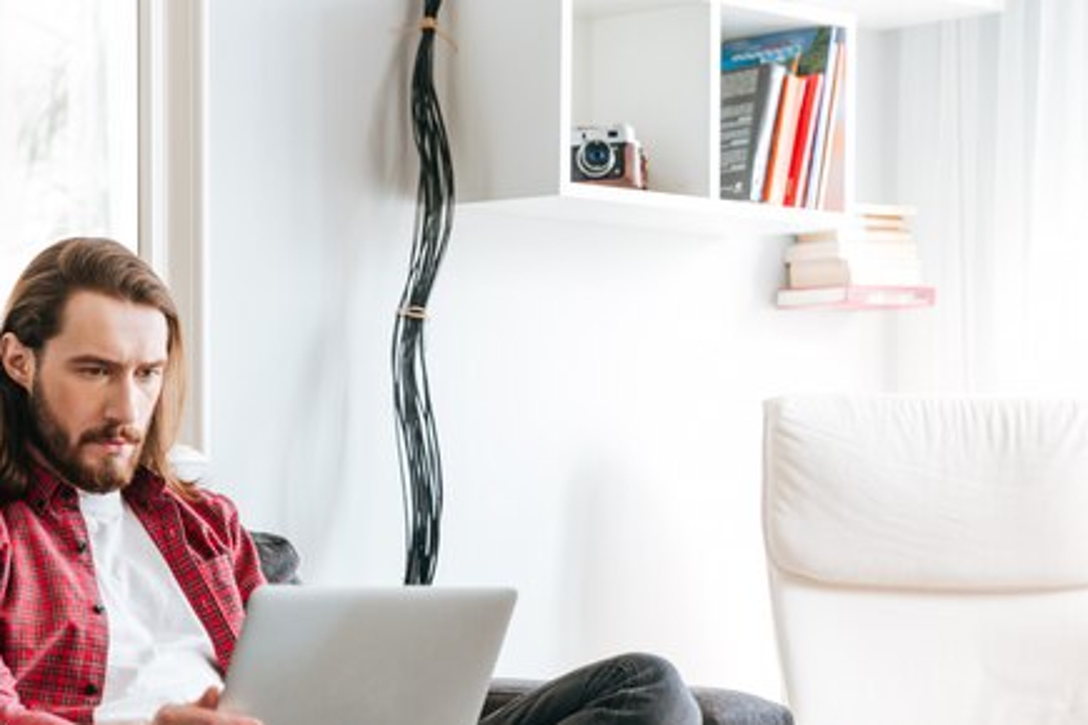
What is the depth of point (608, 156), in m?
3.594
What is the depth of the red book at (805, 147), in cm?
382.2
